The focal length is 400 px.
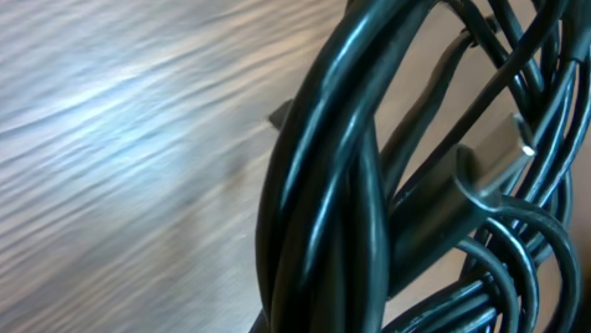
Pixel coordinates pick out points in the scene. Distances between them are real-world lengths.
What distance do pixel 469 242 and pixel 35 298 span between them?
0.203 metres

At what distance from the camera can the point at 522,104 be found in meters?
0.114

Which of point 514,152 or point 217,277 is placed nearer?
point 514,152

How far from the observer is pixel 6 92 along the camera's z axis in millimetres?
205

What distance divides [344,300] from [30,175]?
0.200 m

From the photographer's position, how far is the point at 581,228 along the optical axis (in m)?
0.370

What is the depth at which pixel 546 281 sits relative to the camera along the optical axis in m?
0.337

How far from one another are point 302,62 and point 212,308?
6.42 inches

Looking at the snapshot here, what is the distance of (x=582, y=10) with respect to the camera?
4.09 inches

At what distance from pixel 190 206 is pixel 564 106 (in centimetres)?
18.8

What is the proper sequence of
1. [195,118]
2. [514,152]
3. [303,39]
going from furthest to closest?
[303,39] → [195,118] → [514,152]

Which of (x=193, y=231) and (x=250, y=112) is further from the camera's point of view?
(x=250, y=112)

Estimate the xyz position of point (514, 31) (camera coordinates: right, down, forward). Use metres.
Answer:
(0.068, -0.042, 0.121)

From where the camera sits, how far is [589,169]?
1.259 ft

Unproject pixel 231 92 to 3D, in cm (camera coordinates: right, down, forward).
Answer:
(-3.8, -4.5, 24.9)

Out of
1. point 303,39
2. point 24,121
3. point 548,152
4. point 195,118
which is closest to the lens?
point 548,152

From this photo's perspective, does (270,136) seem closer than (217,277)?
No

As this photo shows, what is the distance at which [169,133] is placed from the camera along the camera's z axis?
0.233 meters

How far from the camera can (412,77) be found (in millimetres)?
305

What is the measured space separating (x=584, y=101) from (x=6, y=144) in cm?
24.1

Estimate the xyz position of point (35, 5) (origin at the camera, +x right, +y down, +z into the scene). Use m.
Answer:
(-0.133, -0.082, 0.214)

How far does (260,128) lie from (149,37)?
0.265 ft

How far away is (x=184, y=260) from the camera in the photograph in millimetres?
228
